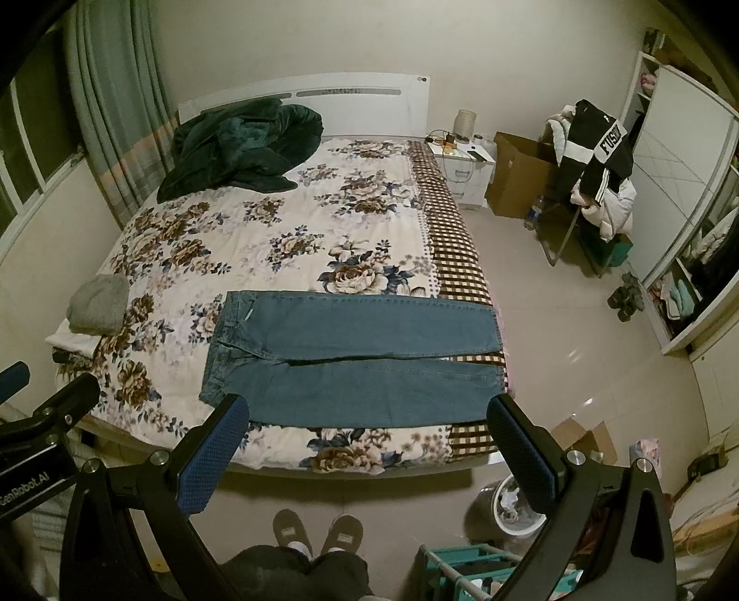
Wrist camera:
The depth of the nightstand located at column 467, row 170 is 1.672 m.
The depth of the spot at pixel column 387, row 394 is 0.716 m.
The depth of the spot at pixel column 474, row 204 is 1.932 m.
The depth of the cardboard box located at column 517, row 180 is 1.651 m.
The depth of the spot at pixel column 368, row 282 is 0.901 m.
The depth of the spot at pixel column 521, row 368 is 1.272 m.
